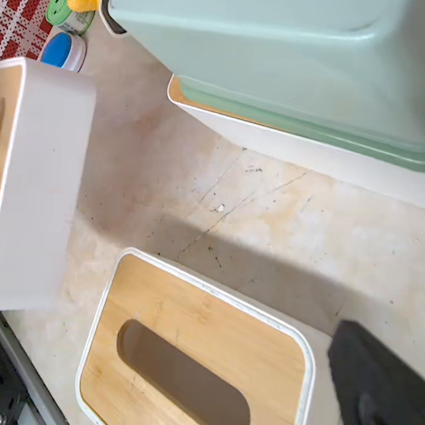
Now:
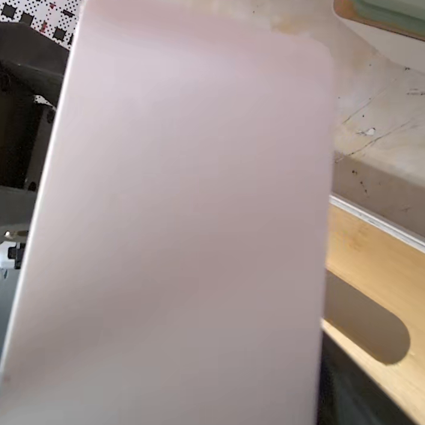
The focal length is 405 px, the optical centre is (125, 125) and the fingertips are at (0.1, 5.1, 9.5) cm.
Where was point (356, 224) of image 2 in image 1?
[200, 296]
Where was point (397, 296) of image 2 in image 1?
[238, 369]
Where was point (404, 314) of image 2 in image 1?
[245, 388]
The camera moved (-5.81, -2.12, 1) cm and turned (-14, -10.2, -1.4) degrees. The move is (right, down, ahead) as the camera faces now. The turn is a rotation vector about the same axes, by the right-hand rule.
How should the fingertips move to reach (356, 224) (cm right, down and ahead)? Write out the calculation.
Match in image 1: (200, 296)
Lens distortion: small
Without the rotation = (200, 296) rotated by (14, 10.2, 1.4) degrees = (267, 196)
Shift in x = 267 − 356 = -89 px
Pixels from centre = 267 − 125 = 142 px
Depth = (focal length × move right − pixels from centre × move ahead) / shift = (405 × (-5.81) − 142 × 1) / (-89) = (-2353.05 − 142) / (-89) = -2495.05 / (-89) = 28.0 cm
Right of the camera ≈ 15.9 cm
Down from the camera ≈ 6.4 cm
Offset = (right, down, depth) − fingertips = (15.9, 6.4, 28.0) − (0.1, 5.1, 9.5) = (15.8, 1.3, 18.5) cm
Between the fingers? no
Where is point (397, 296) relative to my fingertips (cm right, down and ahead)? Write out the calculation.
Match in image 1: (238, 369)
Lens distortion: small
Without the rotation = (238, 369) rotated by (14, 10.2, 1.4) degrees = (299, 263)
Shift in x = 299 − 397 = -98 px
Pixels from centre = 299 − 125 = 174 px
Depth = (focal length × move right − pixels from centre × move ahead) / shift = (405 × (-5.81) − 174 × 1) / (-98) = (-2353.05 − 174) / (-98) = -2527.05 / (-98) = 25.8 cm
Right of the camera ≈ 17.3 cm
Down from the camera ≈ 10.2 cm
Offset = (right, down, depth) − fingertips = (17.3, 10.2, 25.8) − (0.1, 5.1, 9.5) = (17.2, 5.1, 16.3) cm
Between the fingers? no
